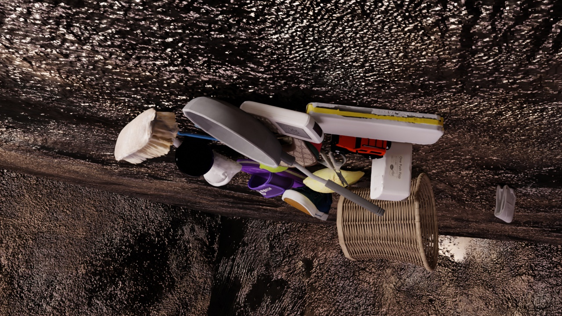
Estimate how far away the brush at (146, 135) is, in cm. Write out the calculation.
Edge pixels: (118, 135), (176, 135)
Real size across the line of sight ≈ 11.8 cm
Apparent size = 176 - 118 = 58 px
Focal length ≈ 400 px
Distance from the camera = focal length · real size / apparent size = 400 · 11.8 / 58 = 81.4 cm
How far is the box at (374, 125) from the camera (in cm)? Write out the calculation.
Edge pixels: (308, 113), (443, 127)
Real size across the line of sight ≈ 21.1 cm
Apparent size = √((443 - 308)² + (127 - 113)²) = 136 px
Distance from the camera = focal length · real size / apparent size = 400 · 21.1 / 136 = 62.1 cm
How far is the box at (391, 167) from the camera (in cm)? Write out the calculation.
Edge pixels: (392, 141), (392, 201)
Real size across the line of sight ≈ 11.8 cm
Apparent size = 201 - 141 = 60 px
Distance from the camera = focal length · real size / apparent size = 400 · 11.8 / 60 = 78.7 cm
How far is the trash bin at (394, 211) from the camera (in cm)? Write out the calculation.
Edge pixels: (346, 210), (415, 210)
Real size across the line of sight ≈ 21.0 cm
Apparent size = 415 - 346 = 69 px
Distance from the camera = focal length · real size / apparent size = 400 · 21.0 / 69 = 121.7 cm
